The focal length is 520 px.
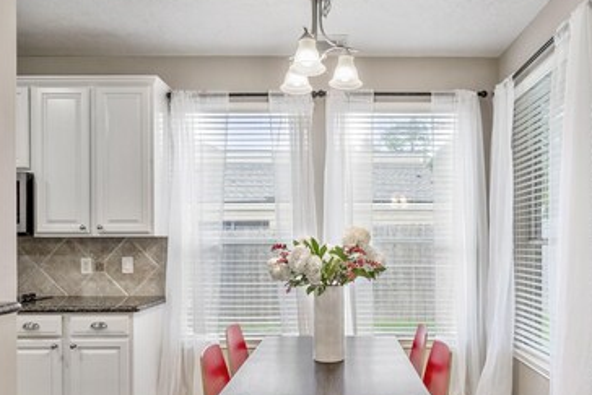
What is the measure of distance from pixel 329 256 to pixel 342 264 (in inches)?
4.7

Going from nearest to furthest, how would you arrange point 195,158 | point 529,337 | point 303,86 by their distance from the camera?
point 303,86 < point 529,337 < point 195,158

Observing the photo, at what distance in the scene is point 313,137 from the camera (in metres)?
3.97

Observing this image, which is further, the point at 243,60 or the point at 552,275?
the point at 243,60

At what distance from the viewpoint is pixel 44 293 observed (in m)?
3.97

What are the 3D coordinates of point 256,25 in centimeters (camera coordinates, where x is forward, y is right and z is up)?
(349, -24, 109)

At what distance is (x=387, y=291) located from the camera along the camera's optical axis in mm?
3765

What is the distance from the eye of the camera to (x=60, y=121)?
3739mm

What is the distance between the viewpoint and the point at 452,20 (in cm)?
332

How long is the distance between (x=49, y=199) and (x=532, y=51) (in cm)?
330

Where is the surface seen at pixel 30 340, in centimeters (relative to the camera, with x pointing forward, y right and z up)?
(335, -164, -90)

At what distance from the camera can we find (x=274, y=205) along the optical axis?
3.87 metres

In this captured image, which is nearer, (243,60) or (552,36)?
(552,36)

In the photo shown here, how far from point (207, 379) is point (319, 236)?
1.83m

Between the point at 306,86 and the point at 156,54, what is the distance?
6.41 feet

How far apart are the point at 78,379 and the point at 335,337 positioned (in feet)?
6.26

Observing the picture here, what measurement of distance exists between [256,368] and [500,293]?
192 cm

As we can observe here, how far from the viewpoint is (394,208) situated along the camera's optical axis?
12.5ft

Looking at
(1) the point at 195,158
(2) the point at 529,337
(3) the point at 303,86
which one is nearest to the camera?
(3) the point at 303,86

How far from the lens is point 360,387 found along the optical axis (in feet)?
6.06

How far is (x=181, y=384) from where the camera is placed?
12.2 feet

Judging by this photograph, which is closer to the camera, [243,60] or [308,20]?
[308,20]

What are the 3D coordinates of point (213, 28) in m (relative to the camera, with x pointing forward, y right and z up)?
(3.58, -0.52, 1.08)
